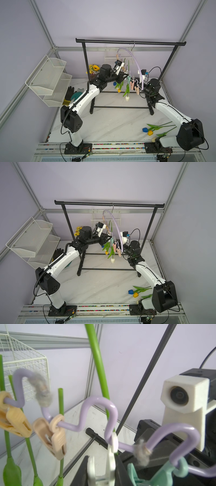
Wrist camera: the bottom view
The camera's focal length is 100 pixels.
1. what sideways move puts the gripper in line with the white peg seen at 111,464, in m? Tell me briefly.
0.007 m to the right, roughly.
